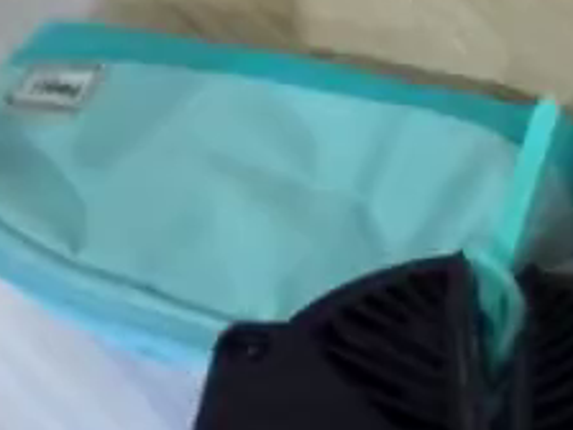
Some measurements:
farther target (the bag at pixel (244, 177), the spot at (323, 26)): The spot at (323, 26).
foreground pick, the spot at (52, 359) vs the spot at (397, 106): The spot at (397, 106).
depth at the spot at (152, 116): 281mm.
